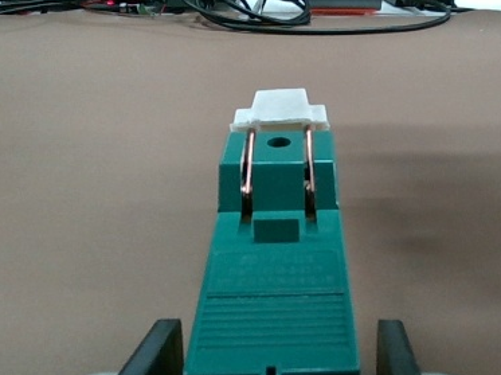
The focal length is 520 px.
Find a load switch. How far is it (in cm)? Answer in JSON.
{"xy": [274, 303], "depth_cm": 14.5}
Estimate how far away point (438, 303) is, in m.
0.187
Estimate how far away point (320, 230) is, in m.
0.173
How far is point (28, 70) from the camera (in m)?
0.421
